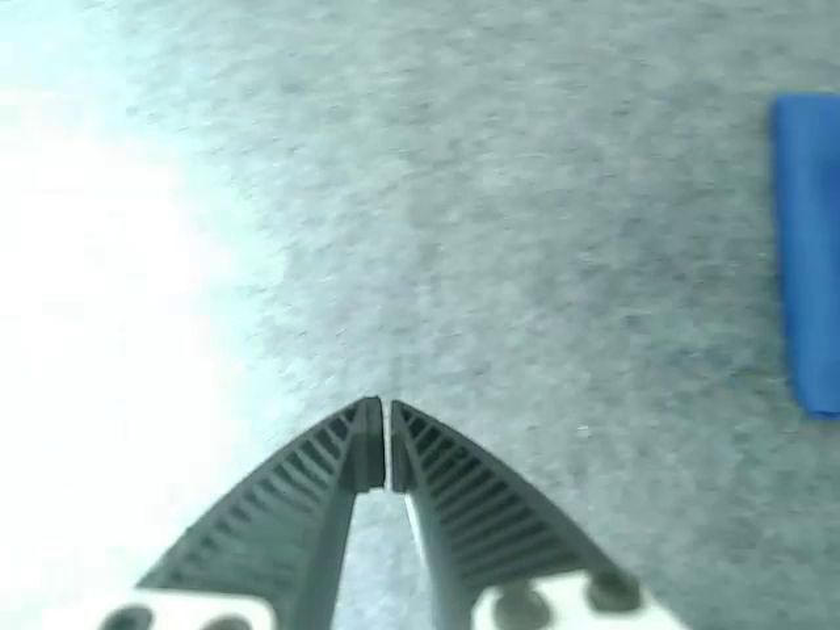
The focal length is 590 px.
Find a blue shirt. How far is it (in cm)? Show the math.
Location: (806, 250)
Opposite edges: (805, 93), (805, 411)
Apparent span = 411 - 93 = 318 px
Actual span ≈ 14.4 cm
Distance = focal length · actual span / apparent span = 590 · 14.4 / 318 = 26.7 cm
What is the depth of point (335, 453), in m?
0.11
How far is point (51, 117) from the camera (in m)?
0.36
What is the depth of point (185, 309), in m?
0.33
